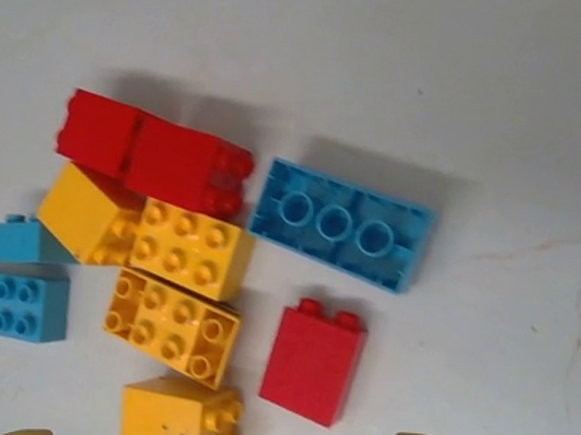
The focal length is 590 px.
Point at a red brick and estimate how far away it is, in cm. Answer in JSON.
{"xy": [312, 363], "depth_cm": 22.7}
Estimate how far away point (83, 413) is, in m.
0.30
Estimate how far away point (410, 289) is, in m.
0.23
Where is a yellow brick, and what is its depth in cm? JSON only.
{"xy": [178, 426], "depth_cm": 23.5}
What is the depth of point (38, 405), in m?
0.31
